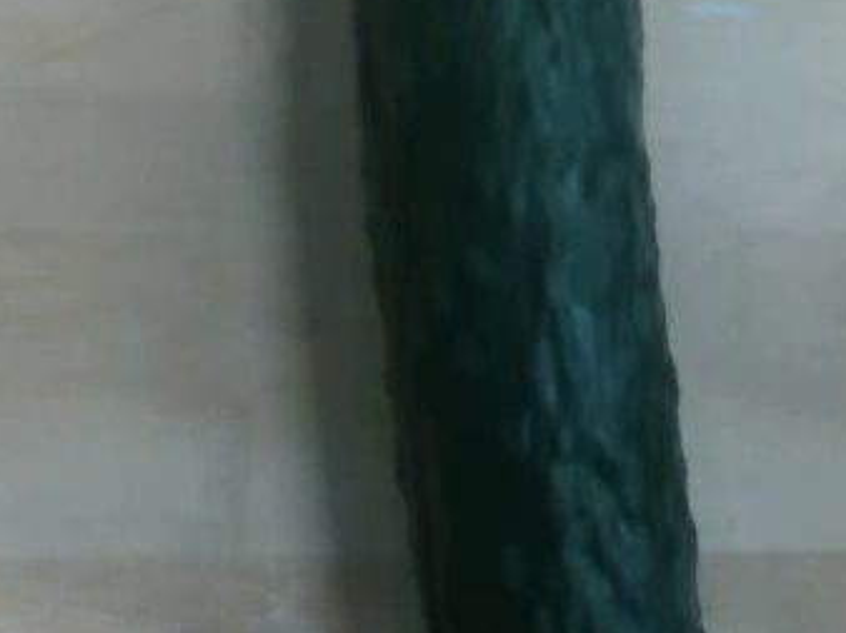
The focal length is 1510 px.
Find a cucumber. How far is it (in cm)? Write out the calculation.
Pixel: (499, 13)
Edge pixels: (397, 427), (675, 399)
Span in the image = sqrt((675 - 397)^2 + (427 - 399)^2) = 279 px
Physical span: about 3.6 cm
Distance = focal length * physical span / span in the image = 1510 * 3.6 / 279 = 19.5 cm
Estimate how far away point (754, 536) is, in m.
0.224
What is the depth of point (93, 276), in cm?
22.2
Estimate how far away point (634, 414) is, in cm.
18.6
